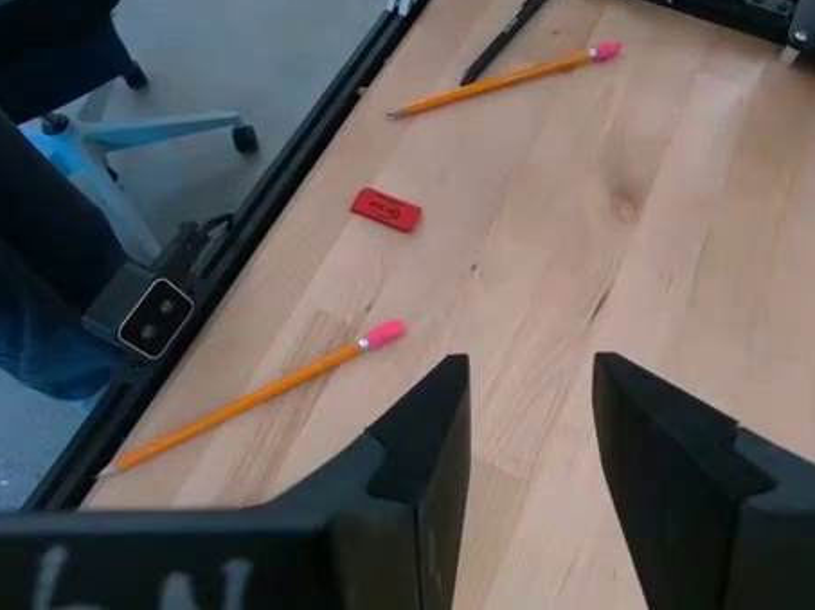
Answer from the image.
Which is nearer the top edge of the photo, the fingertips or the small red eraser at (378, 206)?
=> The small red eraser at (378, 206).
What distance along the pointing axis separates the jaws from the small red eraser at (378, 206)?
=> 0.316 metres.
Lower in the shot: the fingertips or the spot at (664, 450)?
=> The spot at (664, 450).
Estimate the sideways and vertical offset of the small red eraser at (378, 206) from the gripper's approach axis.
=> 0.086 metres left; 0.040 metres down.
